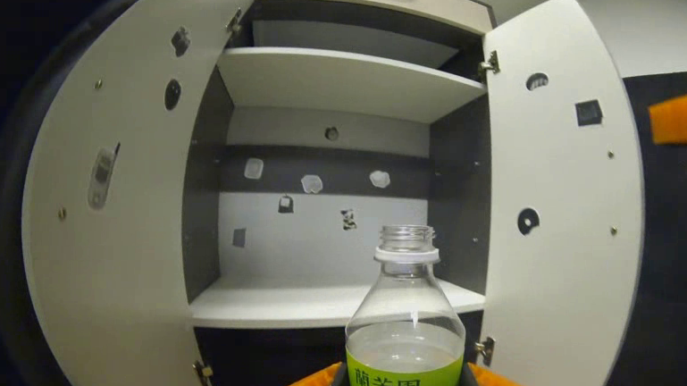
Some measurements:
Is point column 540, row 275 more in the foreground than point column 429, row 92? Yes
How far off is point column 591, row 286 from whoever took this picture in mm? 198 mm
From the camera's viewpoint, is point column 177, row 186 closer in than point column 447, row 255? Yes
I need to know if point column 261, row 147 is closer than 960 mm to the camera. Yes
Need depth of point column 167, row 255 from the camera. Answer in mm. 277 mm
